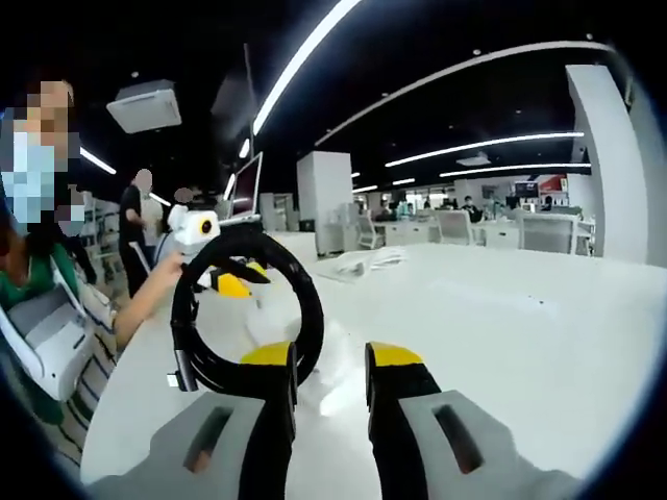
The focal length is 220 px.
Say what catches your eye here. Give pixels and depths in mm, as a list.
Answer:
- black coil (245, 313): 373 mm

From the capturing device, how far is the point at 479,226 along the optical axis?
2087mm

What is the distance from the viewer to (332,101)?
9.614 feet

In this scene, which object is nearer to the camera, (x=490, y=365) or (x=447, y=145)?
(x=490, y=365)

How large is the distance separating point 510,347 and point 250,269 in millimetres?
387

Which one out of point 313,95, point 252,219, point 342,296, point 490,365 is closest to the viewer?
point 490,365

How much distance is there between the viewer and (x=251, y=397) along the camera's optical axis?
0.06m

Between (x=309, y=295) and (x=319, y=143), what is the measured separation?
16.787ft

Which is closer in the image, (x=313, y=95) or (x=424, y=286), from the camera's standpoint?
(x=424, y=286)

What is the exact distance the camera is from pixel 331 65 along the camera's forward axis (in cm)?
200.6

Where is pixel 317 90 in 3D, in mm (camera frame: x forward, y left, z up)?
(2601, 230, 2324)

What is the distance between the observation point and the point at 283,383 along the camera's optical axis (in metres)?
0.07

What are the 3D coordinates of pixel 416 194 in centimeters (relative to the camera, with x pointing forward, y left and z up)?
(519.4, -210.3, 140.1)

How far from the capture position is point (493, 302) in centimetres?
30.2

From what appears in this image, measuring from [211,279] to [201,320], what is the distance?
0.11 metres

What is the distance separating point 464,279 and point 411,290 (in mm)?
146

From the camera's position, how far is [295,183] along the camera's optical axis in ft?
18.21

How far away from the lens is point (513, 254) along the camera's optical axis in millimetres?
602
